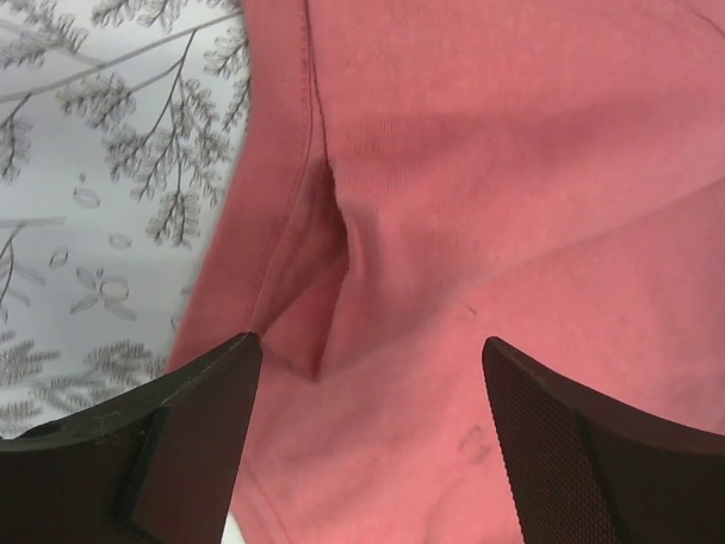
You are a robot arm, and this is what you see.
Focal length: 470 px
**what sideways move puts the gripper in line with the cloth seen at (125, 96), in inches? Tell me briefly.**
About 2.7 inches left.

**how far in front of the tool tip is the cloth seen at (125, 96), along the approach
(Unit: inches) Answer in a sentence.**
The cloth seen at (125, 96) is 1.7 inches ahead.

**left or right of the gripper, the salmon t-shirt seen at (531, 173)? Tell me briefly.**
Easy: right.

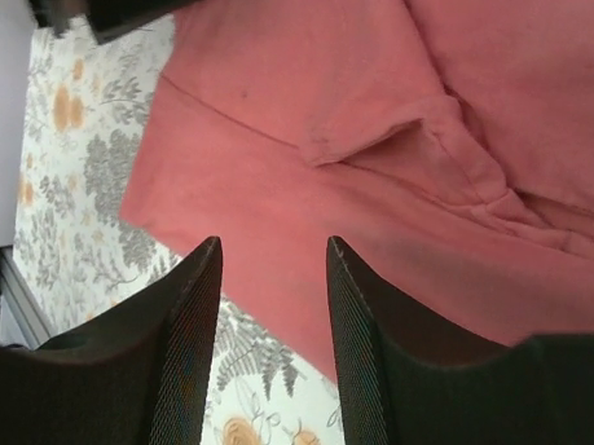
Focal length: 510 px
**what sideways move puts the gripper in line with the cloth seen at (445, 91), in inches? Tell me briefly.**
About 2.4 inches right.

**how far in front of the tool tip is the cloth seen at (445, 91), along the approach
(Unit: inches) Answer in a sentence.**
The cloth seen at (445, 91) is 2.3 inches ahead.

